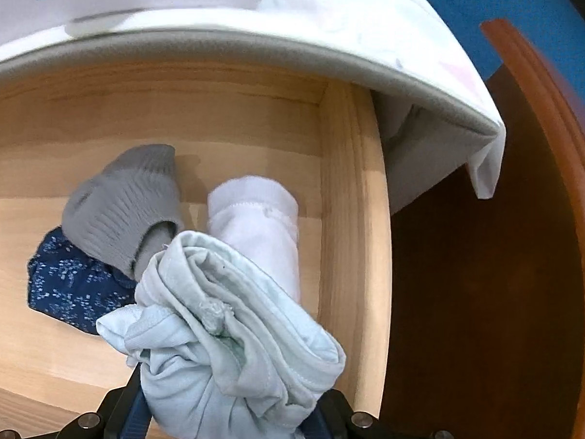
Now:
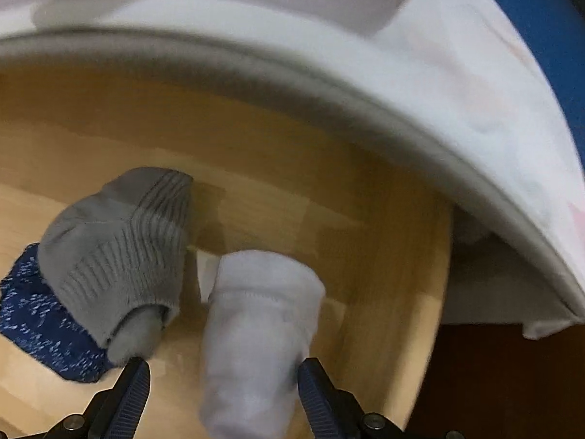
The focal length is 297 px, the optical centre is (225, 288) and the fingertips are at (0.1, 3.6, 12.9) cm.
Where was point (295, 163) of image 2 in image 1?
[249, 122]
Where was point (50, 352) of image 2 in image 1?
[81, 308]
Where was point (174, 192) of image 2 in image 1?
[162, 157]
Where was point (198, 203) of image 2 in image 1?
[181, 169]
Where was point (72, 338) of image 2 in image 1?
[100, 288]
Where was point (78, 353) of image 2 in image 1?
[106, 299]
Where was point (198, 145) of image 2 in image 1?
[172, 127]
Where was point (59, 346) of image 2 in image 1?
[89, 299]
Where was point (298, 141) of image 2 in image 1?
[248, 105]
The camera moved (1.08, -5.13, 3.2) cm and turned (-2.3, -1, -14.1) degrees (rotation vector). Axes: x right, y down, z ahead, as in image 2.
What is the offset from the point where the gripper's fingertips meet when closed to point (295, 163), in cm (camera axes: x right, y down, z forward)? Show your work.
Same point in image 1: (249, 122)
Lens distortion: too large to triangulate
Depth by eye ≈ 17.7 cm
Right of the camera ≈ 4.6 cm
Down from the camera ≈ -8.1 cm
Offset = (right, down, depth) - fingertips = (4.6, -8.1, 17.7) - (0.1, 3.6, 12.9) = (4.5, -11.7, 4.8) cm
Between the fingers? no
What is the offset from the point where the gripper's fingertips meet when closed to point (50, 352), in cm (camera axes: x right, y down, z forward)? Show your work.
Same point in image 1: (81, 308)
Lens distortion: too large to triangulate
Depth by eye ≈ 13.4 cm
Right of the camera ≈ -9.2 cm
Down from the camera ≈ 3.4 cm
Offset = (right, down, depth) - fingertips = (-9.2, 3.4, 13.4) - (0.1, 3.6, 12.9) = (-9.3, -0.2, 0.5) cm
Between the fingers? no
